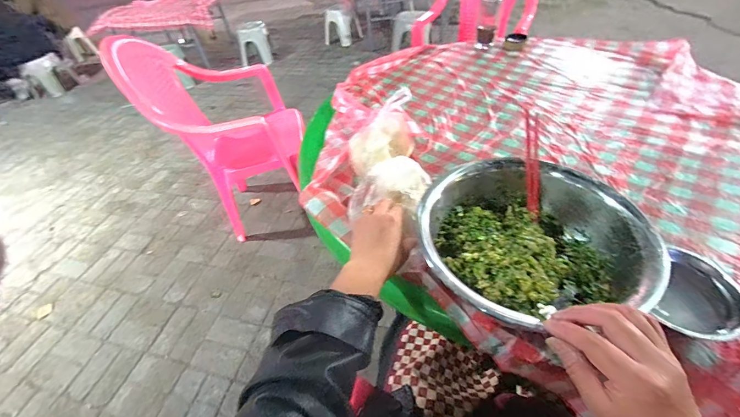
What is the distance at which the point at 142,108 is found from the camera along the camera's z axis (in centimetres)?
102.5

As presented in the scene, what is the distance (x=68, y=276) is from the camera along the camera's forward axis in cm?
142.4

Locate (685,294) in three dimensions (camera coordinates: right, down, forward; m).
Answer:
(0.419, 0.114, 0.425)

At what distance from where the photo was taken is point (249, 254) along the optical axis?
1466mm

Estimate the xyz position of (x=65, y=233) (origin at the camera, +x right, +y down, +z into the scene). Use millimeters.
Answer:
(-1521, 125, 1598)

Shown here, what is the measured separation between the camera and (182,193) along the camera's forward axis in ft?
5.946

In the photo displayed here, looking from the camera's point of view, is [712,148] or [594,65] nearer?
[712,148]

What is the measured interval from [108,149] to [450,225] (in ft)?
8.296

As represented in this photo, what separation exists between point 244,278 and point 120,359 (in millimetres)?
495

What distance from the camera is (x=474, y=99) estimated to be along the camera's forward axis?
0.923 metres

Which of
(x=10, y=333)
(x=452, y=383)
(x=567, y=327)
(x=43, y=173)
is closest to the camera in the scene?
(x=567, y=327)

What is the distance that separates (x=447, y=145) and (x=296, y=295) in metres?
0.898

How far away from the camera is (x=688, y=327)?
0.393 m

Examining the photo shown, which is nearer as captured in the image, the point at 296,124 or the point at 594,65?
the point at 594,65

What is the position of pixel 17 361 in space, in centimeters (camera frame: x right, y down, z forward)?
(-128.4, 55.6, 116.6)

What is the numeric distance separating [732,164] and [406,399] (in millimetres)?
783

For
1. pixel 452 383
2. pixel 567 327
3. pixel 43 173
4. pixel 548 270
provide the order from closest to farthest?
pixel 567 327, pixel 548 270, pixel 452 383, pixel 43 173

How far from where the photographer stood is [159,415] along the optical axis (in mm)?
1036

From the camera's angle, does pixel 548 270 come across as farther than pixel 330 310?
Yes

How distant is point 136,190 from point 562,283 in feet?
7.036

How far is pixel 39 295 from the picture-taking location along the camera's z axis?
4.503ft

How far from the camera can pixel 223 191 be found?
135.4cm

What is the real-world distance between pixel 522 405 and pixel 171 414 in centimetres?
106.2
